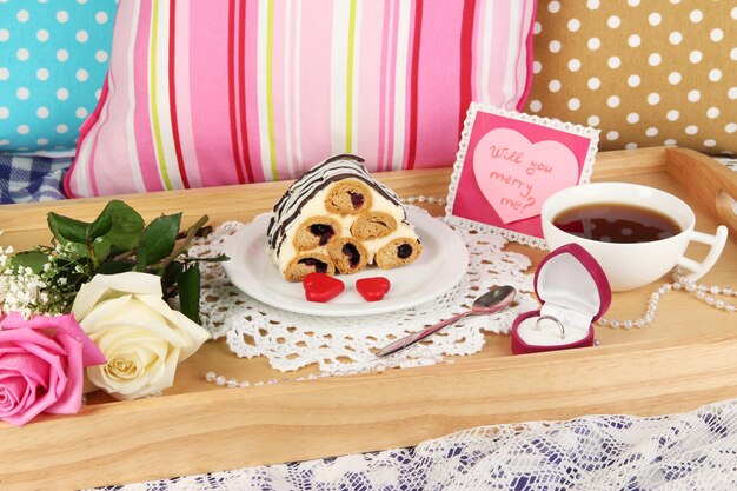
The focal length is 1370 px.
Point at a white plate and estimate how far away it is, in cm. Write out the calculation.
Pixel: (350, 302)
Endpoints: (227, 273), (465, 269)
Size in pixels = √((465 − 227)² + (273 − 269)²) = 238 px
Actual size ≈ 18.6 cm
Distance = focal length × actual size ÷ size in pixels = 1370 × 18.6 ÷ 238 = 107.1 cm
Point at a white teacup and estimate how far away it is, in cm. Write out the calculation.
Pixel: (637, 253)
Endpoints: (543, 208), (717, 258)
Size in pixels = √((717 − 543)² + (258 − 208)²) = 181 px
Actual size ≈ 13.7 cm
Distance = focal length × actual size ÷ size in pixels = 1370 × 13.7 ÷ 181 = 103.7 cm
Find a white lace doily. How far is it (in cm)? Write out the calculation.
Pixel: (360, 331)
Endpoints: (203, 324), (537, 305)
Size in pixels = √((537 − 203)² + (324 − 305)²) = 335 px
Actual size ≈ 24.8 cm
Distance = focal length × actual size ÷ size in pixels = 1370 × 24.8 ÷ 335 = 101.4 cm
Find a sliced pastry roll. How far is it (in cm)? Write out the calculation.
Pixel: (339, 223)
Endpoints: (269, 226), (405, 219)
Size in pixels = √((405 − 269)² + (226 − 219)²) = 136 px
Actual size ≈ 10.7 cm
Distance = focal length × actual size ÷ size in pixels = 1370 × 10.7 ÷ 136 = 107.8 cm
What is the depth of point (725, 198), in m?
1.154
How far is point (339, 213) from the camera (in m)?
1.068
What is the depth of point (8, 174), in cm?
132.4
